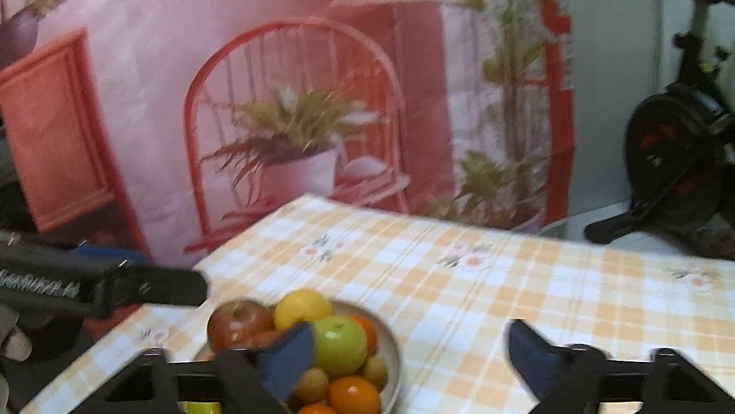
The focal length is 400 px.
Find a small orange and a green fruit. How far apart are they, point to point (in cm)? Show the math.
Small orange: at (353, 396), depth ~ 26.9 cm
Green fruit: at (338, 335), depth ~ 28.7 cm
Offset in the image plane ~ 4.3 cm
Depth offset = 28.7 - 26.9 = 1.8 cm
Straight-line distance = sqrt(offset in the image plane**2 + depth offset**2) = sqrt(4.3**2 + 1.8**2) = 4.7 cm
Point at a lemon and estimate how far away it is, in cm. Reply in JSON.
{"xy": [305, 304], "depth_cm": 33.1}
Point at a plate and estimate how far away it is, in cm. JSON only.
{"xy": [389, 350], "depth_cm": 32.9}
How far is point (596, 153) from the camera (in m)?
1.455
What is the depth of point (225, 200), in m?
0.675
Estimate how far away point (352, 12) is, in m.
0.639
